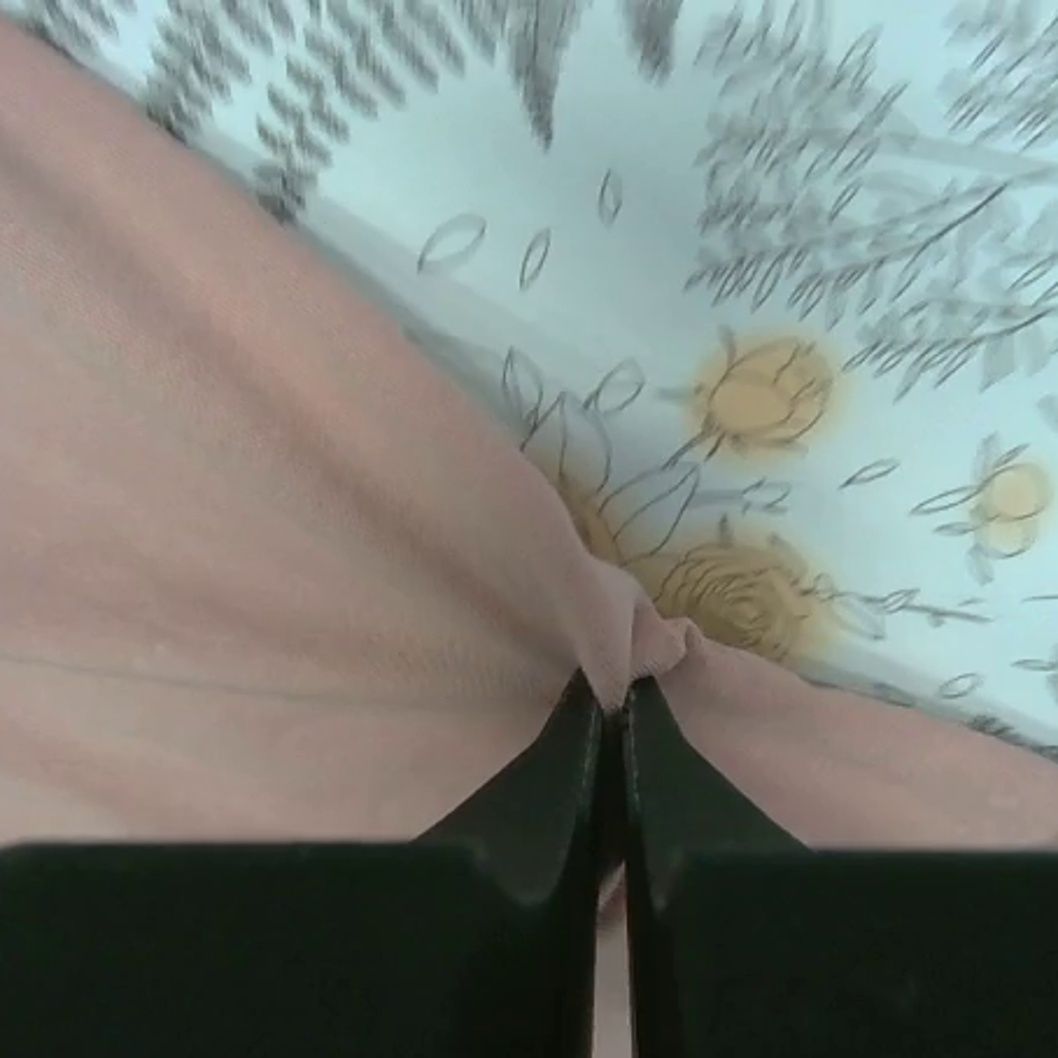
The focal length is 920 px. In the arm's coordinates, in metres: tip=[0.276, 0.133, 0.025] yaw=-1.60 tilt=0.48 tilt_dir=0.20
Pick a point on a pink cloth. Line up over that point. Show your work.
Pink cloth: at (220, 576)
Going straight down, the gripper lands at: (621, 662)
Offset right in the picture: about -0.075 m
Offset up in the picture: about 0.008 m
Picture right, in the arm's axes = (cos(yaw), sin(yaw)) = (cos(-1.60), sin(-1.60)) = (-0.029, -1.000)
Picture up, in the arm's axes = (-sin(yaw), cos(yaw)) = (1.000, -0.029)
Move = offset right * picture right + offset up * picture up = -0.075 * (-0.029, -1.000) + 0.008 * (1.000, -0.029) = (0.010, 0.075) m
Target = tip + move = (0.276, 0.133) + (0.010, 0.075) = (0.286, 0.208) m
Distance to move = sqrt(0.010^2 + 0.075^2) = 0.076 m
Already lined up (within 0.02 m)? 0.076 >= 0.02, so no
